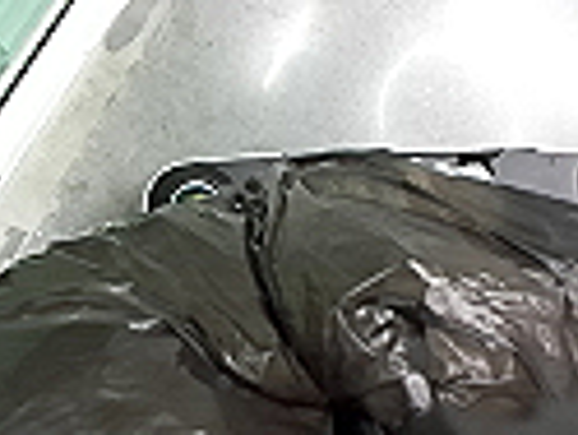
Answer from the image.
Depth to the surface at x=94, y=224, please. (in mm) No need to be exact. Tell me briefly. The scene depth at the surface at x=94, y=224 is 694 mm.
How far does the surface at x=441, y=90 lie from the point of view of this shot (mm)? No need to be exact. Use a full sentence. From the lens, the surface at x=441, y=90 is about 868 mm away.
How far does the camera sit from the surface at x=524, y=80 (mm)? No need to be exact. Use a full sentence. In this image, the depth of the surface at x=524, y=80 is roughly 913 mm.
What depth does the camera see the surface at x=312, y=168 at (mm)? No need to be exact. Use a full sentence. From the viewpoint of this photo, the surface at x=312, y=168 is 171 mm away.
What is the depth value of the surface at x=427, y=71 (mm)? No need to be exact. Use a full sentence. The estimated depth of the surface at x=427, y=71 from the camera is 864 mm.
